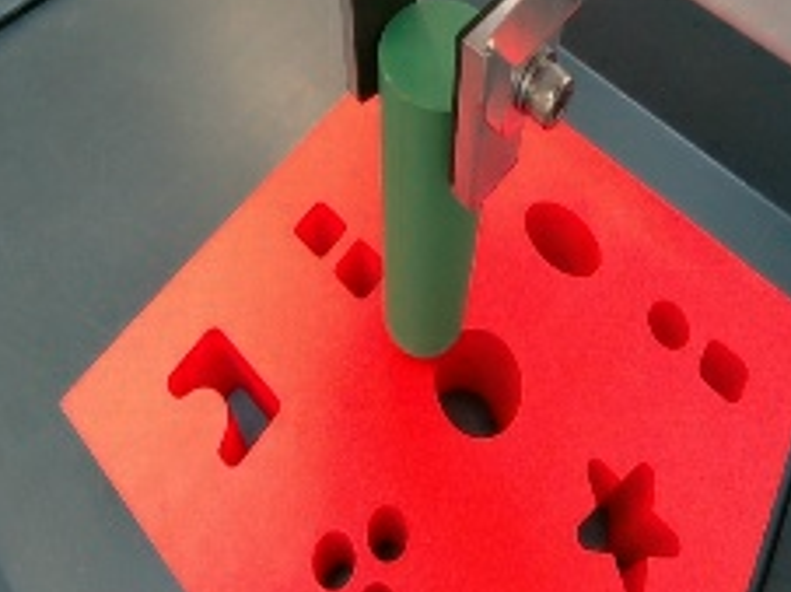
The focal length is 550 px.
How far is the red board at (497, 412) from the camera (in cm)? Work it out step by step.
Actual size ≈ 27.6 cm
Edge pixels: (102, 356), (785, 453)
Size in pixels = √((785 − 102)² + (453 − 356)²) = 690 px
Distance = focal length × actual size / size in pixels = 550 × 27.6 / 690 = 22.0 cm
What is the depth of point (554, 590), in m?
0.190
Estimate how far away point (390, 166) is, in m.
0.155
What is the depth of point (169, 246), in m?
0.301
